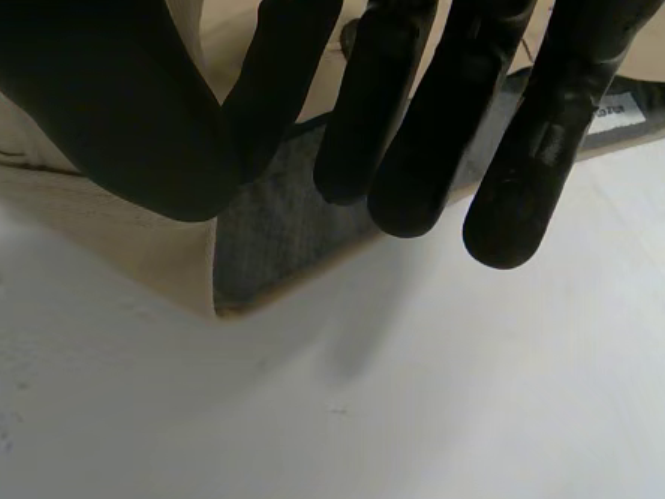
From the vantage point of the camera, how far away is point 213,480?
5.54 inches

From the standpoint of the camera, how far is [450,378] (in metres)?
0.185

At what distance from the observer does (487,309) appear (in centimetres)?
20.2

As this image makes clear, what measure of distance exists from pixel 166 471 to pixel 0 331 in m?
0.050

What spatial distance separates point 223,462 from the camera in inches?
5.66

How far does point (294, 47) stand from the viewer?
0.140 metres

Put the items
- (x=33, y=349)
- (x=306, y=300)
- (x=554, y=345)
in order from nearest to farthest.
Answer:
(x=33, y=349), (x=306, y=300), (x=554, y=345)

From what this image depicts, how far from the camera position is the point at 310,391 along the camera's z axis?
16.1 centimetres

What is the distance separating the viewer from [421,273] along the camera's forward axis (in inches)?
7.69

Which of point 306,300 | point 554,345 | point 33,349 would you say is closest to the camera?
point 33,349

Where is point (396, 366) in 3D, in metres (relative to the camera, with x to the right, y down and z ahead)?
(0.019, 0.035, 0.177)

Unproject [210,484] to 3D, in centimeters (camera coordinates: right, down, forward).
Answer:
(-2.9, 5.6, 14.0)

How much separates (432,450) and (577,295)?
93 mm

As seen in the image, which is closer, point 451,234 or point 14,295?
point 14,295

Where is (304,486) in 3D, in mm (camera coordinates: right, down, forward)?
(-7, 61, 150)

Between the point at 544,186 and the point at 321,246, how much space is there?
0.272ft

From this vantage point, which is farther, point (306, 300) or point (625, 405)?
point (625, 405)

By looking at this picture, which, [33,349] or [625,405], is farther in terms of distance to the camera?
[625,405]

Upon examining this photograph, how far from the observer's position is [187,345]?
15.1 centimetres

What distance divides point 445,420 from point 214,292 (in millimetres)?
79

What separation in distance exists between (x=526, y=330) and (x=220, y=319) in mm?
109

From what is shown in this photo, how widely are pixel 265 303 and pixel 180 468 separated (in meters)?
0.049

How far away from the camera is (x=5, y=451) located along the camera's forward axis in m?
0.124
